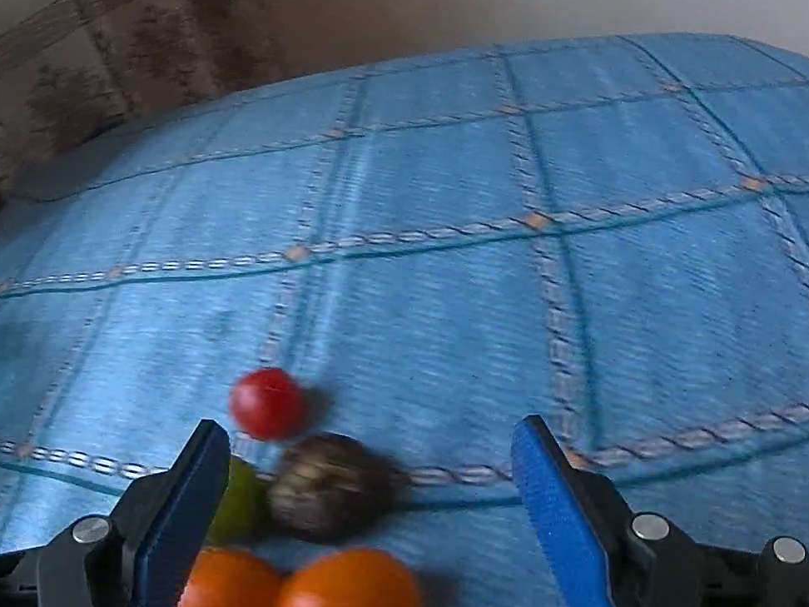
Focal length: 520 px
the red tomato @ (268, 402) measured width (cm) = 2.8
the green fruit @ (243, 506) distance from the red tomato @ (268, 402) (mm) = 43
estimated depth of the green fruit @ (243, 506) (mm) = 156
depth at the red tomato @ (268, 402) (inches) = 7.3
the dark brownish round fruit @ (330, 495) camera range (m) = 0.153
